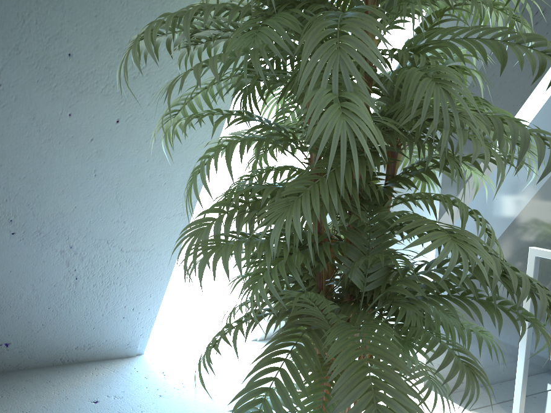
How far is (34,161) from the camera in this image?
75.5 inches

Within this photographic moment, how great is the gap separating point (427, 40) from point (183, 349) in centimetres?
244

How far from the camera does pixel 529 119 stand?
2.20 m

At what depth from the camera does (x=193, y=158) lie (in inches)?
85.6

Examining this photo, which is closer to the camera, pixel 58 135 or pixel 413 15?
pixel 413 15

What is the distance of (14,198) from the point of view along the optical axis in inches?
78.6

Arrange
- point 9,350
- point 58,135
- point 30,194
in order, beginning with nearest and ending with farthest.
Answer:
1. point 58,135
2. point 30,194
3. point 9,350

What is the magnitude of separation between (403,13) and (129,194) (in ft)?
4.63

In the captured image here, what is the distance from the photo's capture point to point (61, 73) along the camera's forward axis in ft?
5.68

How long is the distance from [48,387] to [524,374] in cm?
208

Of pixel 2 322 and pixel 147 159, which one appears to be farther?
pixel 2 322

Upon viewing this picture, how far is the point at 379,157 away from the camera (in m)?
1.15

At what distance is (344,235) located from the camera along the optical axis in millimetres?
1208

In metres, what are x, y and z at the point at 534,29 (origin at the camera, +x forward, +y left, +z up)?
(2.18, -1.04, 0.71)

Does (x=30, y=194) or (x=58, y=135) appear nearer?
(x=58, y=135)

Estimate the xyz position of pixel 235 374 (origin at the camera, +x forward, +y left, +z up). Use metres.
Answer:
(2.85, 0.21, -0.87)

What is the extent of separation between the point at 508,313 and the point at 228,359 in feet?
7.14

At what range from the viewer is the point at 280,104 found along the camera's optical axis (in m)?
1.63

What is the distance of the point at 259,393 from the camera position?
111cm

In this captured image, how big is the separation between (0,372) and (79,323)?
478mm

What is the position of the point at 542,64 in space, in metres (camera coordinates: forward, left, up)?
(1.23, -0.60, 0.32)

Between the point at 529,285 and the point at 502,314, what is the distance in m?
1.43

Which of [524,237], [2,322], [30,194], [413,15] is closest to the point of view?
[413,15]
